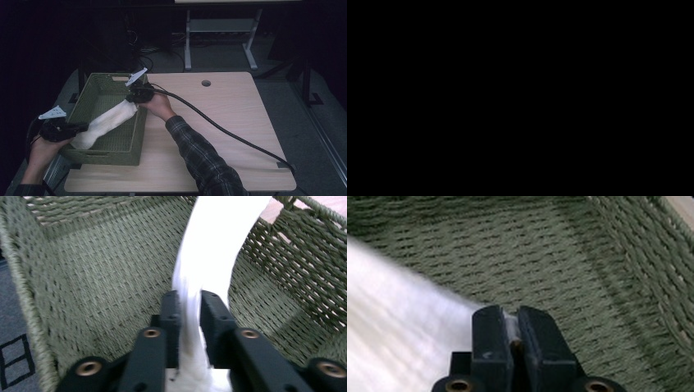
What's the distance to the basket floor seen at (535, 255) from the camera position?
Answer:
31.0 centimeters.
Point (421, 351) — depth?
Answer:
11.4 centimeters.
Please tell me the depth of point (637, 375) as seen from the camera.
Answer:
25.1 centimeters.
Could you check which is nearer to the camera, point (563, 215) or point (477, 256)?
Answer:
Point (477, 256).
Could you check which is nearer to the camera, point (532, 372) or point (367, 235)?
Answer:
Point (532, 372).
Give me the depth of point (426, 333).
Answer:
11.4 centimeters.
